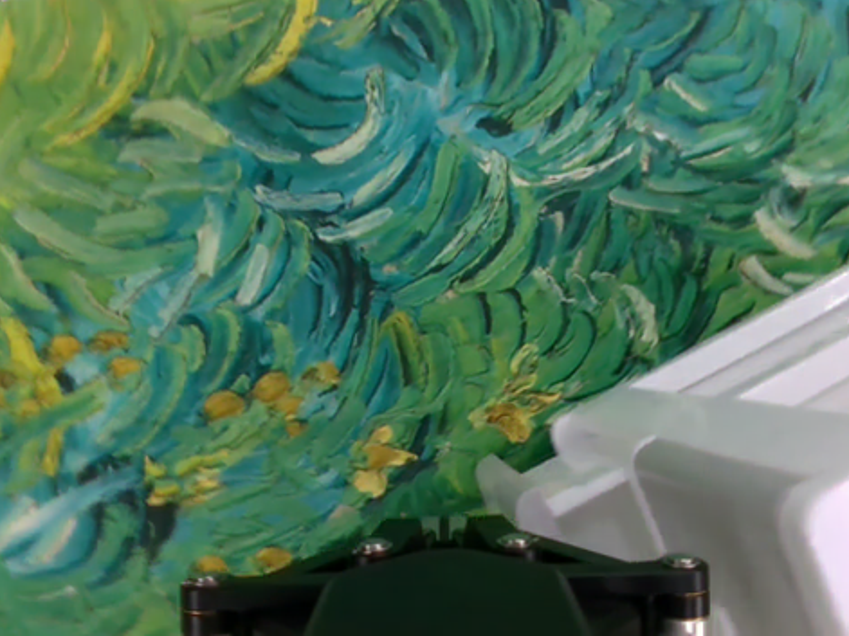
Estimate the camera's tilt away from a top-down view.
about 7°
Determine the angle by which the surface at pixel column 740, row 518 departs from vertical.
about 4°
